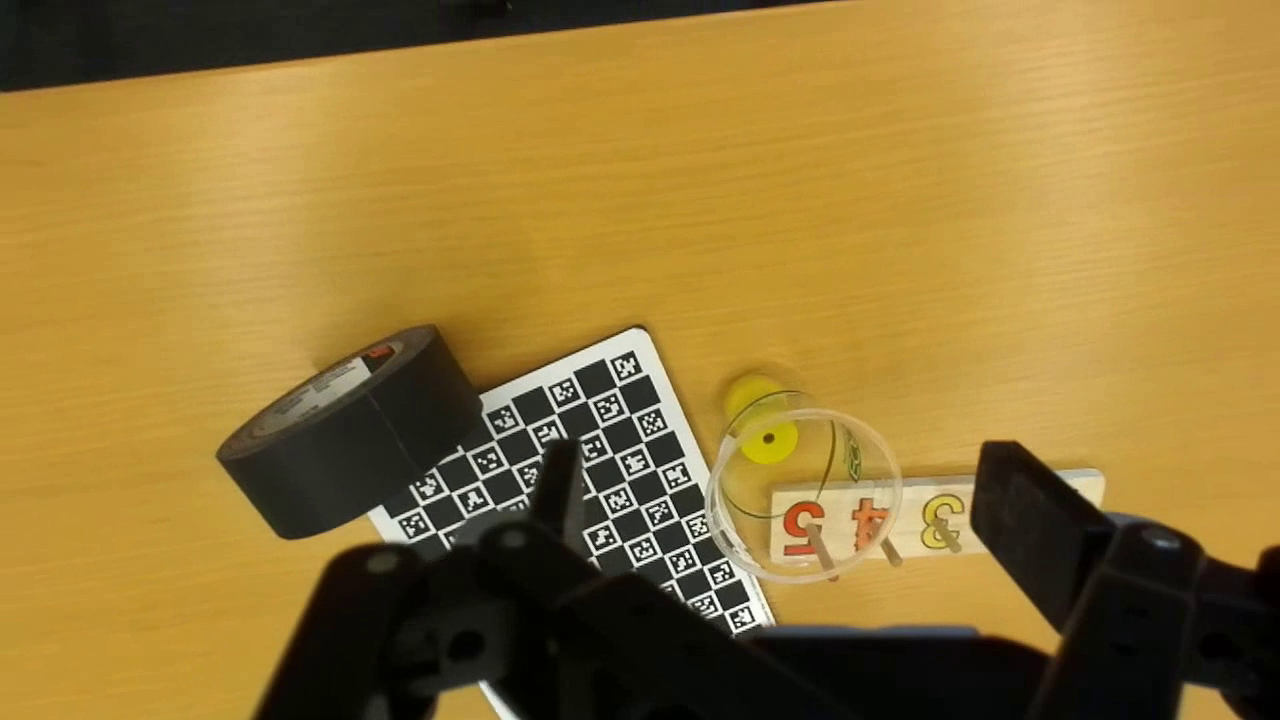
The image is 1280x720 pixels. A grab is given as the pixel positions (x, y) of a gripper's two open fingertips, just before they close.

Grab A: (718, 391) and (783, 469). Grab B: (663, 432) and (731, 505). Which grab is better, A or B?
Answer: A

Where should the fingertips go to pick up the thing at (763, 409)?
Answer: [[704, 390], [819, 452]]

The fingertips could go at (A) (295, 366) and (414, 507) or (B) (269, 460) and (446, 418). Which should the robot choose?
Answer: A

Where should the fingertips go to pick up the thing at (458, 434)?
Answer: [[290, 385], [392, 504]]

